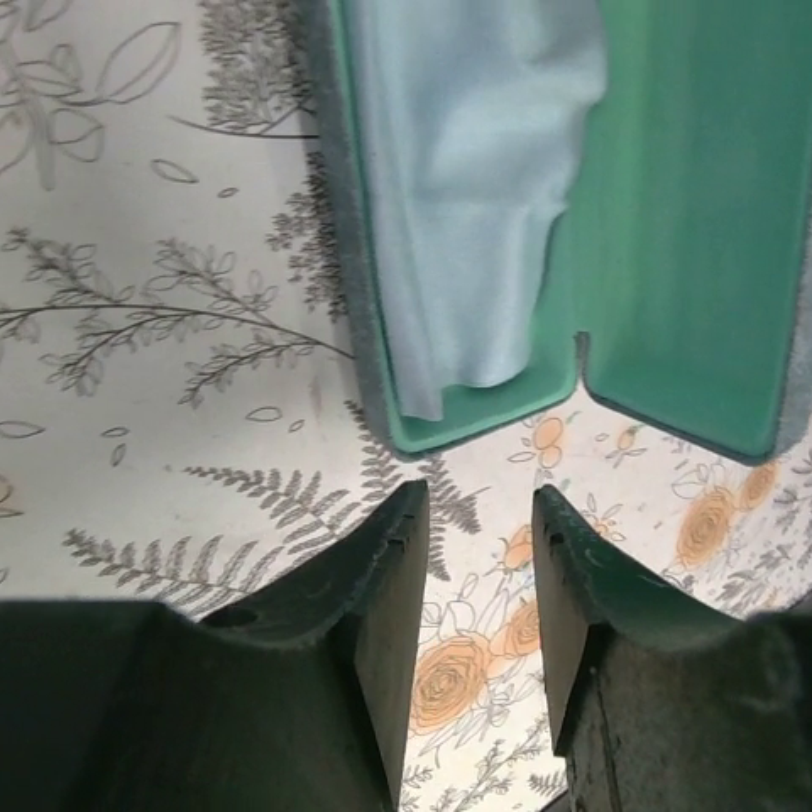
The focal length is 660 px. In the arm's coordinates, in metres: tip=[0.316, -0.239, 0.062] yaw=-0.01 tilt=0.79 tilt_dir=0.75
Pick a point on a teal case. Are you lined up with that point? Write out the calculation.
Teal case: pixel (692, 254)
Going straight down, the gripper lands at: (405, 450)
Error right in the picture ~ 0.055 m
Error up in the picture ~ 0.052 m
Picture right, in the arm's axes = (cos(yaw), sin(yaw)) = (cos(-0.01), sin(-0.01)) = (1.000, -0.010)
Picture up, in the arm's axes = (-sin(yaw), cos(yaw)) = (0.010, 1.000)
Move = error right * picture right + error up * picture up = 0.055 * (1.000, -0.010) + 0.052 * (0.010, 1.000) = (0.056, 0.051) m
New position = tip + move = (0.316, -0.239) + (0.056, 0.051) = (0.372, -0.188) m
Length of the move = sqrt(0.056**2 + 0.051**2) = 0.076 m
Lined up (within 0.02 m)? 0.076 >= 0.02, so no
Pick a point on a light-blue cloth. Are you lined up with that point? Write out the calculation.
Light-blue cloth: pixel (477, 92)
Going straight down, the gripper lands at: (405, 450)
Error right in the picture ~ 0.021 m
Error up in the picture ~ 0.087 m
Picture right, in the arm's axes = (cos(yaw), sin(yaw)) = (cos(-0.01), sin(-0.01)) = (1.000, -0.010)
Picture up, in the arm's axes = (-sin(yaw), cos(yaw)) = (0.010, 1.000)
Move = error right * picture right + error up * picture up = 0.021 * (1.000, -0.010) + 0.087 * (0.010, 1.000) = (0.022, 0.087) m
New position = tip + move = (0.316, -0.239) + (0.022, 0.087) = (0.338, -0.152) m
Length of the move = sqrt(0.022**2 + 0.087**2) = 0.090 m
Lined up (within 0.02 m)? 0.090 >= 0.02, so no
